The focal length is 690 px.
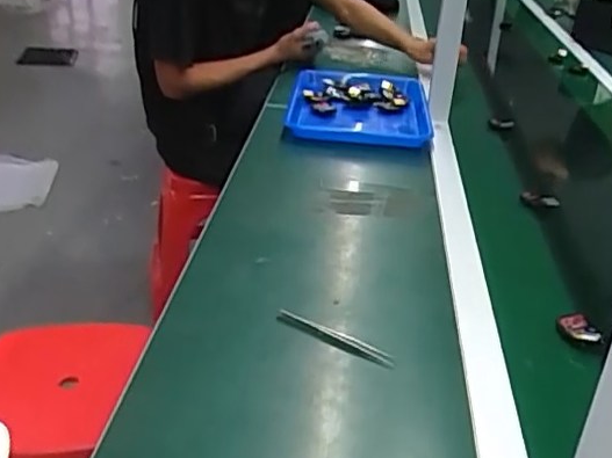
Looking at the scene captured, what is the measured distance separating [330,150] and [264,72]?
0.454 metres

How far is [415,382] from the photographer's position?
61.9cm

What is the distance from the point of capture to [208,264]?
75.7 centimetres

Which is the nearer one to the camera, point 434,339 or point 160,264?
point 434,339

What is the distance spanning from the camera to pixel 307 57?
139.8 centimetres

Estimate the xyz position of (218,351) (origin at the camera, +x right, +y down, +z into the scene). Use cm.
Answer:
(-7.9, 11.3, 64.3)

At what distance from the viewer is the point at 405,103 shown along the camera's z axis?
1.218 m

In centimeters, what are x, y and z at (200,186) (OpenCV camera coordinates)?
(-23.9, -9.9, 158.9)

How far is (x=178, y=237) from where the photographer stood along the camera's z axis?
5.703ft

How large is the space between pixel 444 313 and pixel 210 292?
0.806 ft

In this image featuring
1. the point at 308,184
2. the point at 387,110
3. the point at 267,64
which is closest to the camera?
the point at 308,184

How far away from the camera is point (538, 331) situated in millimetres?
702

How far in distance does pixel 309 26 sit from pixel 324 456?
0.994 meters

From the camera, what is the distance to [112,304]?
7.210ft

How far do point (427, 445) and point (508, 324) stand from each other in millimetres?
222

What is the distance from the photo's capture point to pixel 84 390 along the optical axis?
101.8cm

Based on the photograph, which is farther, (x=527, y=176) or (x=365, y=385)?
(x=527, y=176)

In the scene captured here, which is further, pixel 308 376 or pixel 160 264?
pixel 160 264

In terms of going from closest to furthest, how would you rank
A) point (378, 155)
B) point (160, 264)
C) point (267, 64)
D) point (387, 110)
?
point (378, 155)
point (387, 110)
point (267, 64)
point (160, 264)

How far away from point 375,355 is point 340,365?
35 mm

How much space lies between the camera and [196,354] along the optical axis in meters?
0.639

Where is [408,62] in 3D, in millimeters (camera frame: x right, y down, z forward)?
(219, -358, 1444)

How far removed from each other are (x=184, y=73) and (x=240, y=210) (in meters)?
0.660
